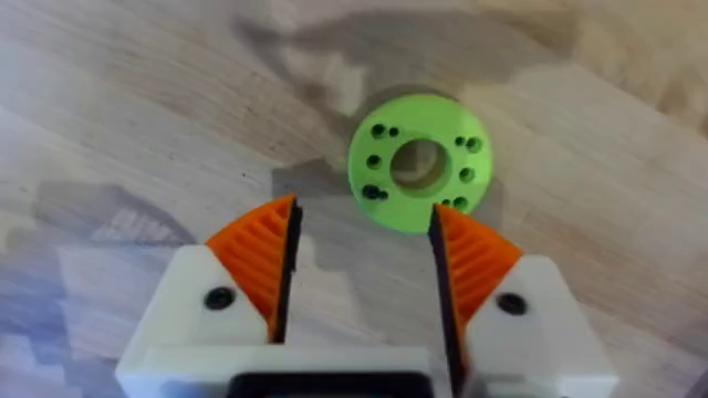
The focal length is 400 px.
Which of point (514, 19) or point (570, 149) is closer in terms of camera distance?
point (514, 19)

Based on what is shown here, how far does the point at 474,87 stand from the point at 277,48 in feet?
0.405

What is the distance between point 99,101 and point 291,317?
19.2cm

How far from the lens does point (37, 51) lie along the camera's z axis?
0.788 feet

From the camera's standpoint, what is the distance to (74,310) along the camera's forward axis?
0.959 ft

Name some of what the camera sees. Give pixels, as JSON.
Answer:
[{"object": "flat green ring", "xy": [419, 161]}]

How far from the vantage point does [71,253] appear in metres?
0.279

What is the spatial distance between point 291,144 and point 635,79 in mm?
221

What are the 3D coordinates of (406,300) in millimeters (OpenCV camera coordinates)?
(35, 78, 297)

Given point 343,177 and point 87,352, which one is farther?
point 87,352

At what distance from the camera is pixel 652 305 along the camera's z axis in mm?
303

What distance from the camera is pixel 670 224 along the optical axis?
0.283m

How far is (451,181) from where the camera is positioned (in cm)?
24.9

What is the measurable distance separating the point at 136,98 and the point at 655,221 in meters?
0.355

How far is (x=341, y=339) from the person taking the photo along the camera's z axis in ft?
1.005

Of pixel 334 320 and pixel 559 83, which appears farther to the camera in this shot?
pixel 334 320

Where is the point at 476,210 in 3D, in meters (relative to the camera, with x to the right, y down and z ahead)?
(0.080, 0.012, 0.277)

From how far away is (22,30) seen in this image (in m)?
0.237
